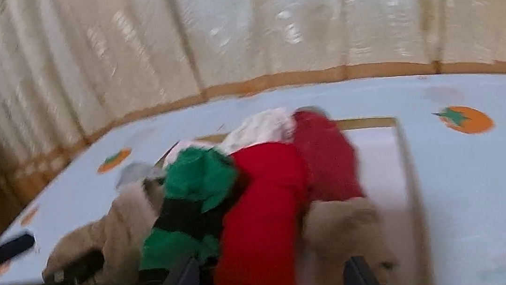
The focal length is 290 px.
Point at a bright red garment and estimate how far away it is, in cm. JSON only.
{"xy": [254, 274], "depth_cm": 17.7}
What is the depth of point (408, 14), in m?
0.40
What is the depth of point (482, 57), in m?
0.40
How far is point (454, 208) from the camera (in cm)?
20.9
